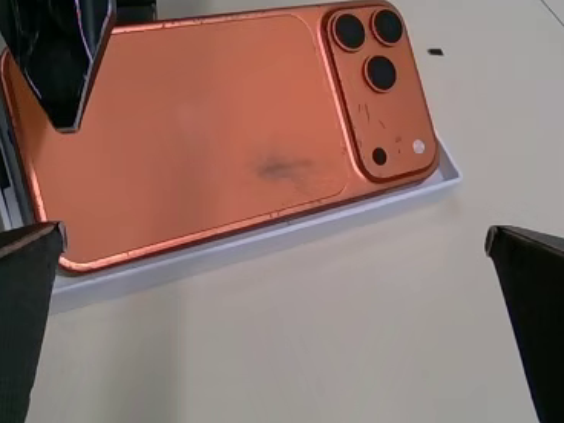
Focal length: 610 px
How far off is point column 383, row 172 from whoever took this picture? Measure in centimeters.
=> Maybe 26.2 centimetres.
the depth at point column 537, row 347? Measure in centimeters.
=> The camera is 8.9 centimetres from point column 537, row 347.
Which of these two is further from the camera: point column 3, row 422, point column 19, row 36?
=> Point column 19, row 36 is further.
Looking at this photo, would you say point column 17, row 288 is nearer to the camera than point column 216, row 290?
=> yes
